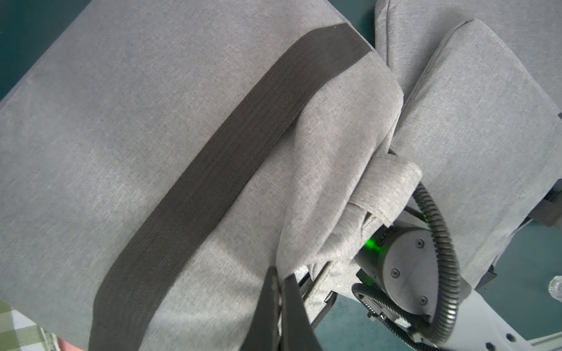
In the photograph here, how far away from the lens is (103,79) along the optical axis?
0.11 m

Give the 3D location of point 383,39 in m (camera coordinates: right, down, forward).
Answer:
(0.150, -0.178, 0.281)

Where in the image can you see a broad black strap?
(224, 164)

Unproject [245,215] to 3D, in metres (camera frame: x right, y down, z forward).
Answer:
(-0.018, 0.023, 0.109)

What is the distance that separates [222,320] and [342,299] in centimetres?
30.0

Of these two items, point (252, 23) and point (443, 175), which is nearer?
point (252, 23)

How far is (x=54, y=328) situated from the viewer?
10.7 centimetres

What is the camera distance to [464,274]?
12.90 inches

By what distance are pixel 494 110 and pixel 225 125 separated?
1.228 feet

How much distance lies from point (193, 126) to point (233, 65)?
4.1 centimetres

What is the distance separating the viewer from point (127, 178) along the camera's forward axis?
0.11 metres

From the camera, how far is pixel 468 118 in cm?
27.0

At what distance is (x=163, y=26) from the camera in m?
0.12

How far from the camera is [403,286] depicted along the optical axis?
144mm

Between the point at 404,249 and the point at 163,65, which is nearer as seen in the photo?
the point at 163,65

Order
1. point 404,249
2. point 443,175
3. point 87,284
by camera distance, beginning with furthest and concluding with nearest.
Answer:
point 443,175 → point 404,249 → point 87,284

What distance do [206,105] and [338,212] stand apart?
0.293ft

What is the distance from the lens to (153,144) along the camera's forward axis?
0.11 m
